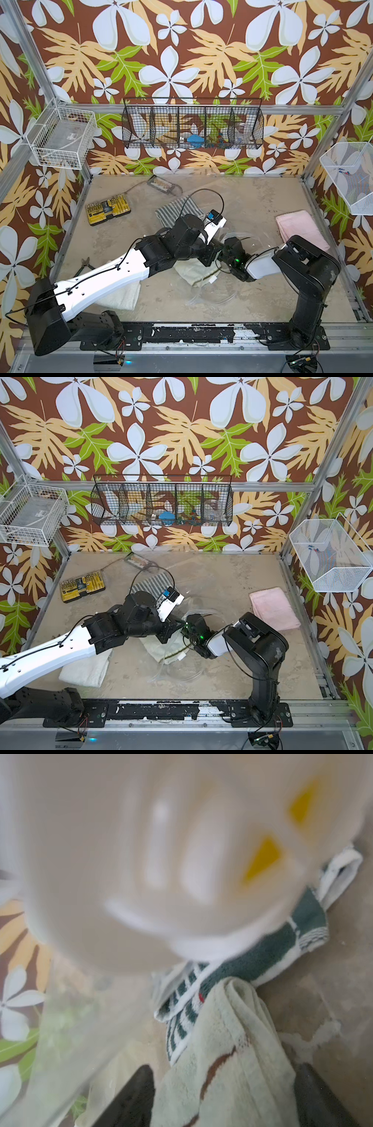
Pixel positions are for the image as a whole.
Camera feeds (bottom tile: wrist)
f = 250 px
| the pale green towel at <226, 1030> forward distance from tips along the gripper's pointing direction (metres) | 0.03 |
